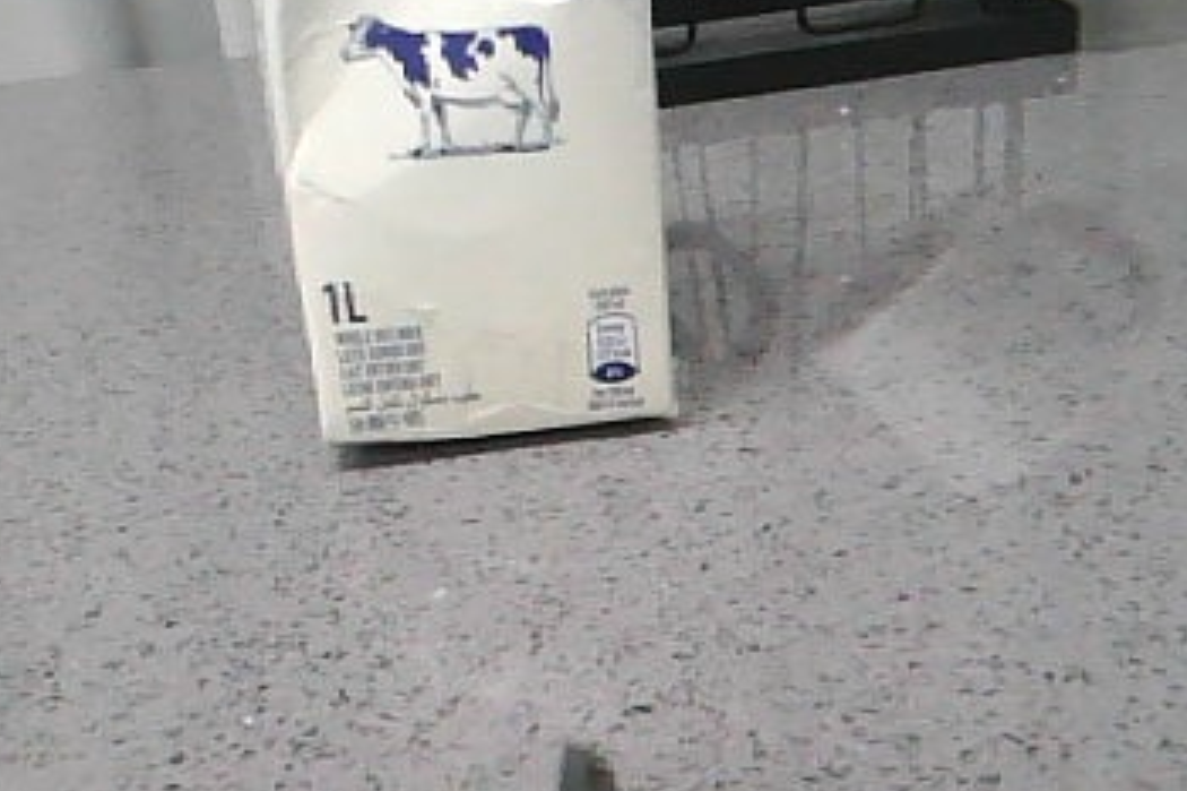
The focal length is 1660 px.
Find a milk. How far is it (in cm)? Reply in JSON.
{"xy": [459, 161], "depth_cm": 31.4}
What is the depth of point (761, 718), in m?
0.249
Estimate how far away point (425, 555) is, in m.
0.309
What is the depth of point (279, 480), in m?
0.345
